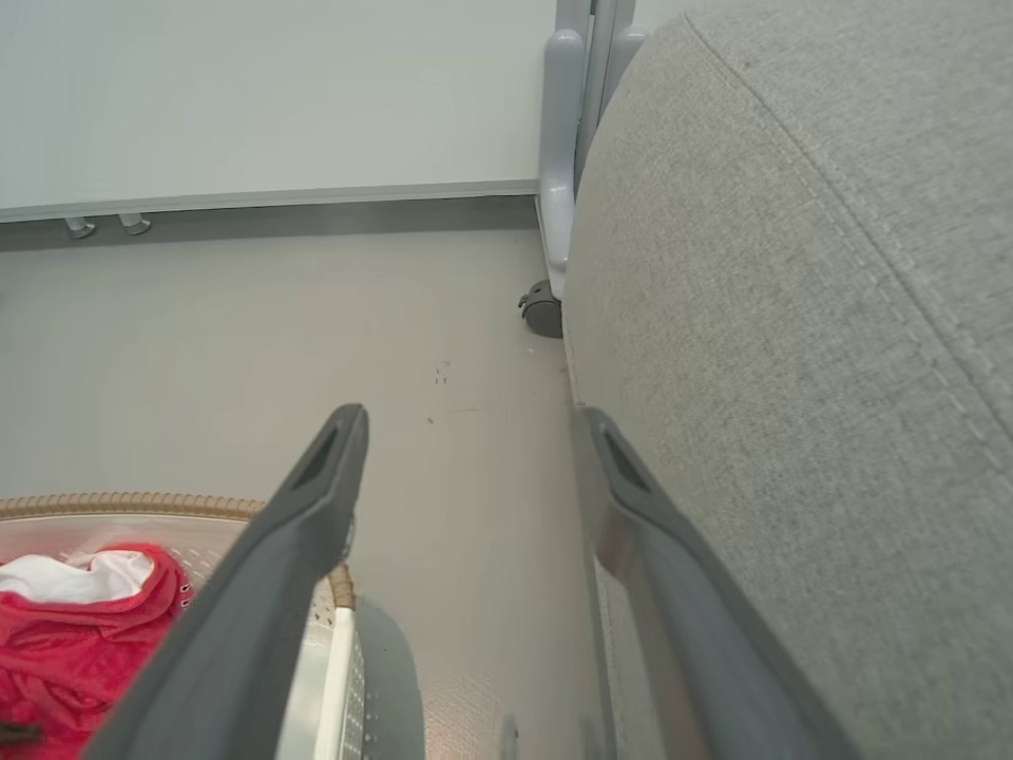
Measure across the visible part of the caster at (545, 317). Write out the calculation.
Actual size ≈ 5.9 cm
Endpoints: (530, 290), (557, 337)
Size in the image = sqrt((557 - 530)^2 + (337 - 290)^2) = 54 px
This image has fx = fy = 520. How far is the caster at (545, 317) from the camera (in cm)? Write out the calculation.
Depth = focal length * actual size / size in the image = 520 * 5.9 / 54 = 56.8 cm
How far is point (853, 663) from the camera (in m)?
0.106
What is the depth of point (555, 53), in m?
0.518
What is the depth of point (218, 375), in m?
0.564
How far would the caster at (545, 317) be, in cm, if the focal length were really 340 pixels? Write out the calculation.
Depth = focal length * actual size / size in the image = 340 * 5.9 / 54 = 37.1 cm
